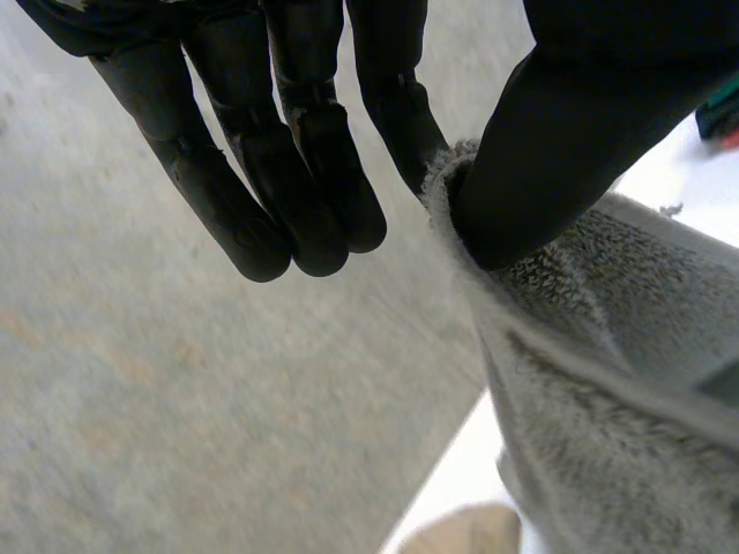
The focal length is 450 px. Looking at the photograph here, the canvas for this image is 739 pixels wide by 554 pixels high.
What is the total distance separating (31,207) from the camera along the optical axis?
0.578m

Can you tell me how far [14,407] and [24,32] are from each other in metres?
0.487

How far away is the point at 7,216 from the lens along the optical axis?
0.567 meters

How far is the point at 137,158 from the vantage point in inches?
24.60

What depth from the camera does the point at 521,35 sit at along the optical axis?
2.843ft

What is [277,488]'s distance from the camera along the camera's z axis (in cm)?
64.0

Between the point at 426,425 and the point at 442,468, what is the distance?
0.067m

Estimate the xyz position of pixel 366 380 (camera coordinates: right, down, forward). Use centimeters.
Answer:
(-0.6, 15.3, 69.8)

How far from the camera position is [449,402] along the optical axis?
0.736 meters

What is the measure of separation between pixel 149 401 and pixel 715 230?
776mm

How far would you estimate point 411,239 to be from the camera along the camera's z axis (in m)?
0.746

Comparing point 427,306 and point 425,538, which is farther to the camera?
point 427,306

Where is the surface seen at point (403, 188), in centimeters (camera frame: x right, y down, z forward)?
(5.5, -15.3, 75.2)

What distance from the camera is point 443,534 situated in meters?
0.487

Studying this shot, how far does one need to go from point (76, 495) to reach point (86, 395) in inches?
4.89

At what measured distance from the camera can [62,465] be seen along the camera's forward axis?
1.852ft

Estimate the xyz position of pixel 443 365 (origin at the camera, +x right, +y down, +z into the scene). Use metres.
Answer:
(0.120, 0.138, 0.739)

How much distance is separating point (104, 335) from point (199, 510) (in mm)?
267

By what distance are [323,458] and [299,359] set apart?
15.0 centimetres
